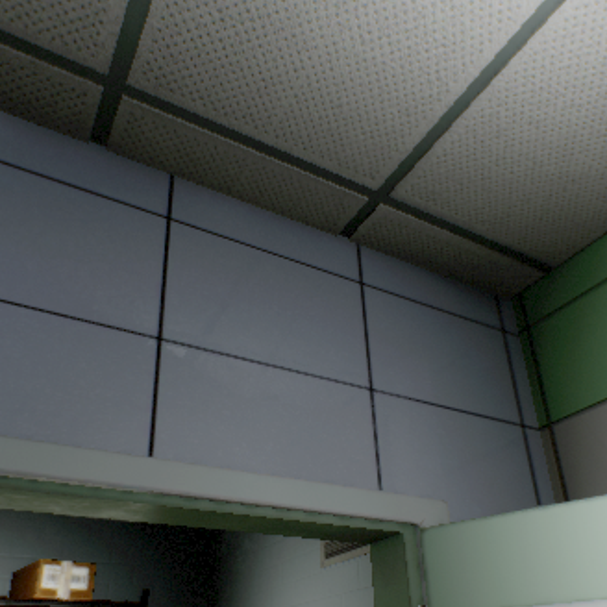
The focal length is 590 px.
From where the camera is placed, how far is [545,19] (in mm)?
1881

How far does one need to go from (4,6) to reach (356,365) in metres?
1.51

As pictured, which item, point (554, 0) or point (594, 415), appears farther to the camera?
point (594, 415)

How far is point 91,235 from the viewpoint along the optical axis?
1948 mm

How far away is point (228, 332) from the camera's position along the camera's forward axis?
2.02 metres

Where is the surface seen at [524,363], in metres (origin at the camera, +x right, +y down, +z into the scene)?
(1.04, 0.30, 2.79)

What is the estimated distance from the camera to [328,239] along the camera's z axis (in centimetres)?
253

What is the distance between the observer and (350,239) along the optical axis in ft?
8.48

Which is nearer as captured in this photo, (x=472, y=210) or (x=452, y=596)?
(x=452, y=596)

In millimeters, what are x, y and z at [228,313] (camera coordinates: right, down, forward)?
(-257, 52, 2059)

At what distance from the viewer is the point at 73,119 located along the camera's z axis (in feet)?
6.78

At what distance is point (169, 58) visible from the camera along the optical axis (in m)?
1.91

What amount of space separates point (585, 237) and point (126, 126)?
6.20 ft

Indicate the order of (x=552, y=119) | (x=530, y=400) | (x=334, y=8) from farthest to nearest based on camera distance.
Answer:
(x=530, y=400)
(x=552, y=119)
(x=334, y=8)

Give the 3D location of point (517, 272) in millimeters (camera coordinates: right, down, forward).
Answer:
(986, -113, 2810)

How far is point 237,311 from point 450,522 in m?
1.02

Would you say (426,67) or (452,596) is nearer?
(452,596)

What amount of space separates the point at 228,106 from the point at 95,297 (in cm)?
75

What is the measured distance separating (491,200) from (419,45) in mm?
742

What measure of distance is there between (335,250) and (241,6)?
975mm

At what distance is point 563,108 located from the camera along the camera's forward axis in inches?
82.9

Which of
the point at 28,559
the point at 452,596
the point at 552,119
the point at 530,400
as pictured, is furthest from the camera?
the point at 28,559

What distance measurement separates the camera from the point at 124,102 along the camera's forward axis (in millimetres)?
2027
